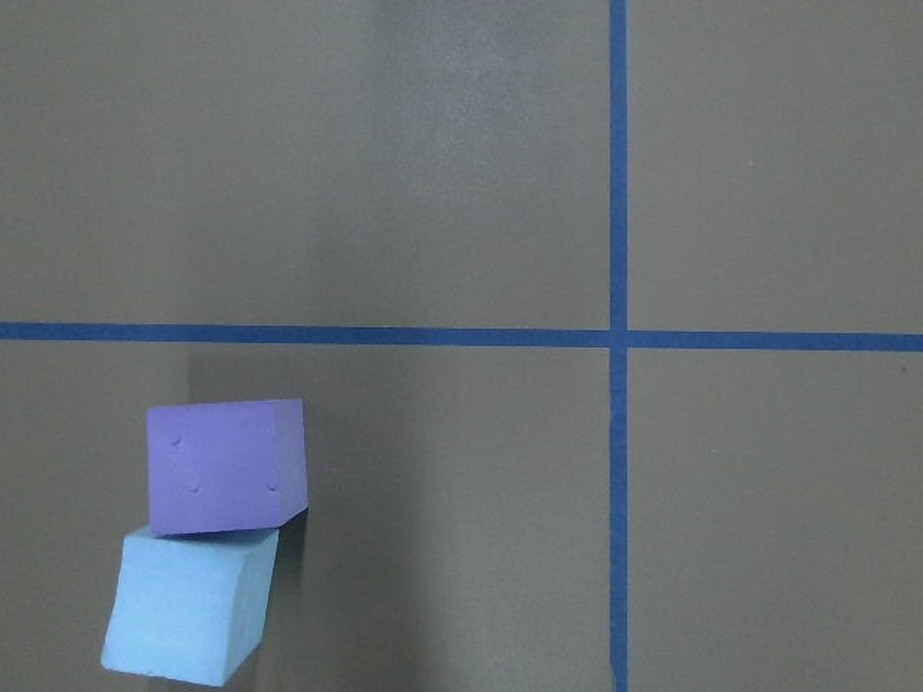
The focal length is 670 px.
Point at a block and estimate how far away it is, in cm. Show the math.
Pixel: (188, 619)
Edges: (117, 587), (264, 611)
Apparent span = √((264 − 117)² + (611 − 587)²) = 149 px
Actual span ≈ 7.3 cm
Distance = focal length × actual span ÷ apparent span = 670 × 7.3 ÷ 149 = 32.8 cm
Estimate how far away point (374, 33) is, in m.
0.39
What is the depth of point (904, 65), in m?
0.40
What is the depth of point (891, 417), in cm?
38.3
